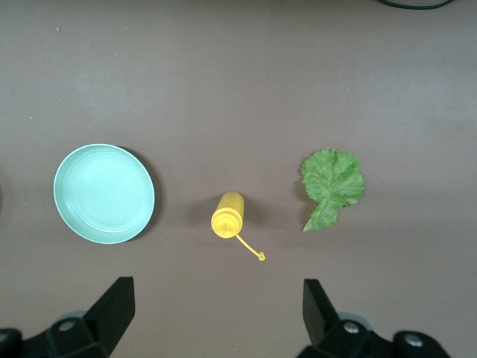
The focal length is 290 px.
(1) Which way does the leaf at <333, 182> slide in the picture if it's pulled toward the yellow squeeze bottle at <227, 218>, left or right?
(a) right
(b) left
Solution: b
(2) Pushing the leaf at <333, 182> in a straight line until it touches the yellow squeeze bottle at <227, 218>: which way does the leaf at <333, 182> travel in the camera's view, left or right?
(a) right
(b) left
Solution: b
